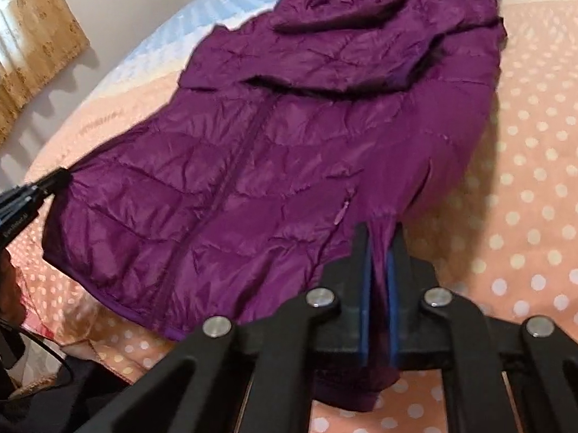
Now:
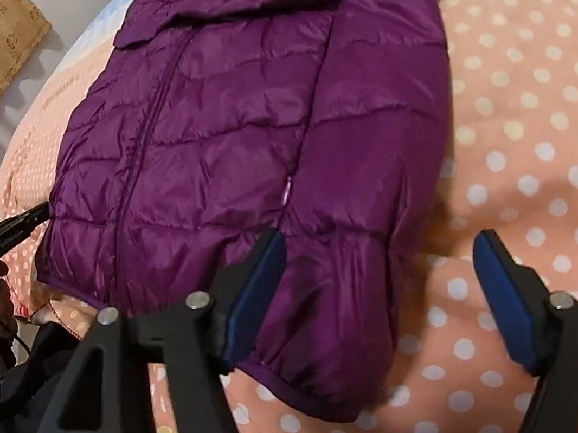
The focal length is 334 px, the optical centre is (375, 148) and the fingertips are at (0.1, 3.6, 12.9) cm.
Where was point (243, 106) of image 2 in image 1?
[327, 177]
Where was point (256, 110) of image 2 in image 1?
[338, 181]
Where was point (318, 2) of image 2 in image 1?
[393, 90]
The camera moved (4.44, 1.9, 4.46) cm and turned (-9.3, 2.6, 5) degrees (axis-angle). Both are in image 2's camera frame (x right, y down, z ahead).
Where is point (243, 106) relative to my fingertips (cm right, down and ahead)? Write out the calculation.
Match in image 1: (327, 177)
Lens distortion: too large to triangulate
Depth by eye ≈ 18.5 cm
Right of the camera ≈ -7.7 cm
Down from the camera ≈ -2.5 cm
From the fingertips = (right, down, depth) − fingertips = (-7.7, -2.5, 18.5) − (0.1, 3.6, 12.9) = (-7.8, -6.1, 5.6) cm
Would the fingertips close on that exact spot? no
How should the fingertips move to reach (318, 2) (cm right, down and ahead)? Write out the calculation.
Match in image 1: (393, 90)
Lens distortion: too large to triangulate
Depth by eye ≈ 23.2 cm
Right of the camera ≈ -4.3 cm
Down from the camera ≈ -11.0 cm
From the fingertips = (right, down, depth) − fingertips = (-4.3, -11.0, 23.2) − (0.1, 3.6, 12.9) = (-4.4, -14.6, 10.3) cm
Would the fingertips close on that exact spot? no
